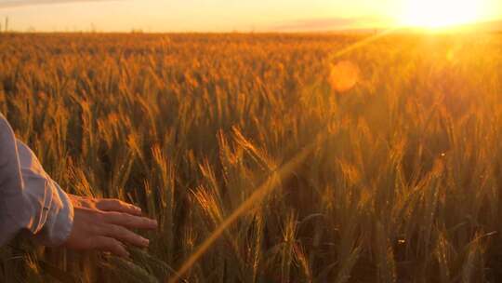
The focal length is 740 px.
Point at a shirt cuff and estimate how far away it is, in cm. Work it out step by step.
Position in the image: (57, 218)
Edges: (52, 246), (59, 185)
Apparent size = sqrt((59 - 52)**2 + (246 - 185)**2) = 61 px
Physical size ~ 11.5 cm
Distance = focal length * physical size / apparent size = 740 * 11.5 / 61 = 139.5 cm
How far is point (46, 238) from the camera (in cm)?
138.7
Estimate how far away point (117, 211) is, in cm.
150.9
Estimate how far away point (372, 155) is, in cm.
179.8
